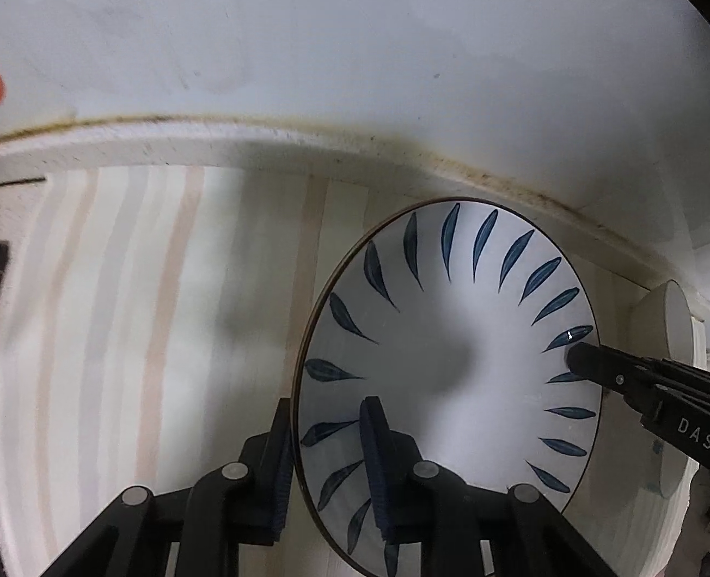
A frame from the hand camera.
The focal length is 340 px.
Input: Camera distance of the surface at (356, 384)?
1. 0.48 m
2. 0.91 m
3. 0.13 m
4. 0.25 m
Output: 3. 0.13 m
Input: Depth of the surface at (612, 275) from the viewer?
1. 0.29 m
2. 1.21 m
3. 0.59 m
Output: 1. 0.29 m
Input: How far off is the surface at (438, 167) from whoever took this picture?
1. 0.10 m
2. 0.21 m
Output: 2. 0.21 m
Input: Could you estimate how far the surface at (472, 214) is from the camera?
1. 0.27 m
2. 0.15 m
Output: 2. 0.15 m
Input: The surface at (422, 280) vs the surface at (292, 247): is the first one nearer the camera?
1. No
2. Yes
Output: 2. Yes
